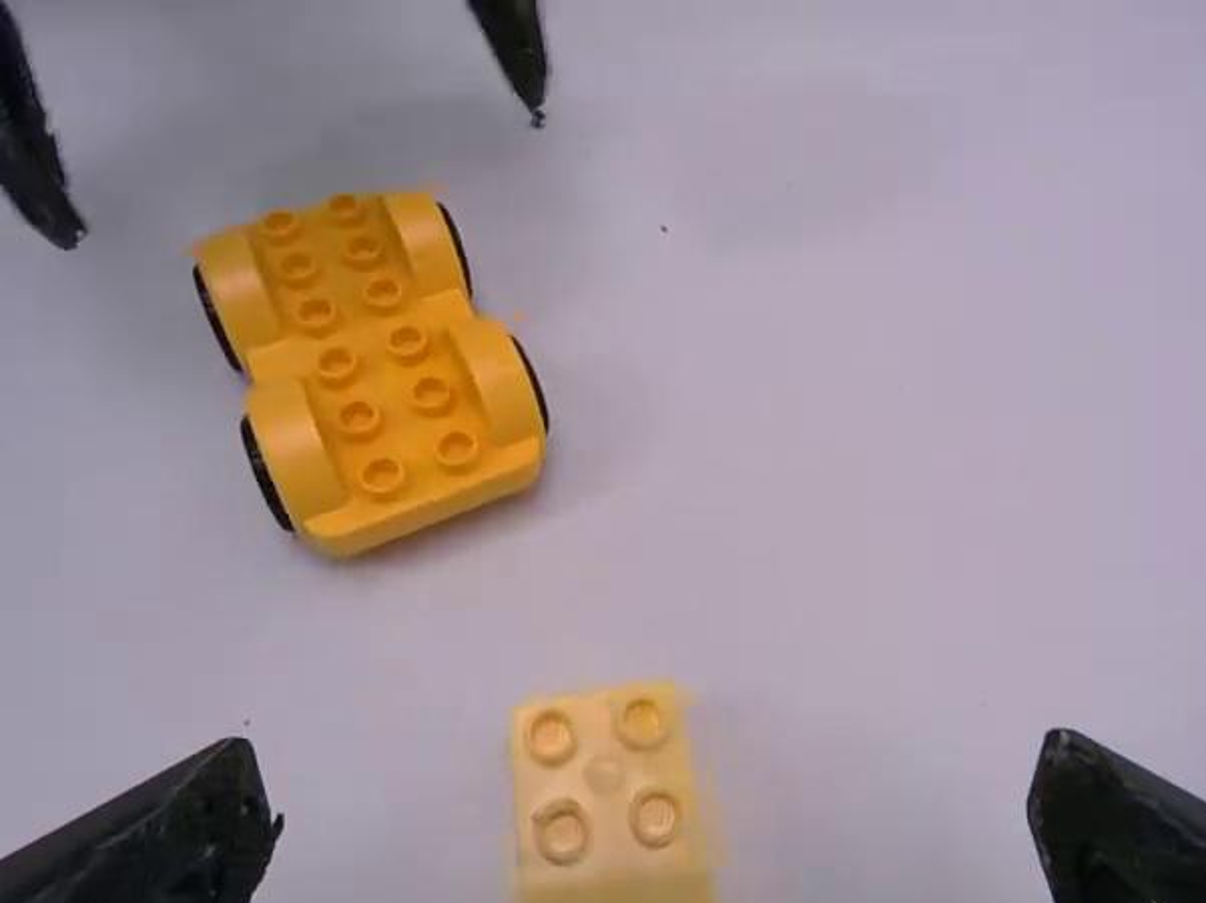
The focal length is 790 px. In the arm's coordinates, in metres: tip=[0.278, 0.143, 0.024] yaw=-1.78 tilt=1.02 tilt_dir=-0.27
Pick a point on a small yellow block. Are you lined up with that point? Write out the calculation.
Small yellow block: at (613, 845)
Where the gripper would land if it went straight down: (628, 832)
Offset right in the picture ≈ -0.003 m
Offset up in the picture ≈ -0.003 m
Picture right, in the arm's axes = (cos(yaw), sin(yaw)) = (cos(-1.78), sin(-1.78)) = (-0.208, -0.978)
Picture up, in the arm's axes = (-sin(yaw), cos(yaw)) = (0.978, -0.208)
Move = offset right × picture right + offset up × picture up = -0.003 × (-0.208, -0.978) + (-0.003) × (0.978, -0.208) = (-0.002, 0.004) m
New position = tip + move = (0.278, 0.143) + (-0.002, 0.004) = (0.276, 0.147) m
Length of the move = √((-0.002)² + 0.004²) = 0.004 m
Lined up (within 0.02 m)? 0.004 < 0.02, so yes
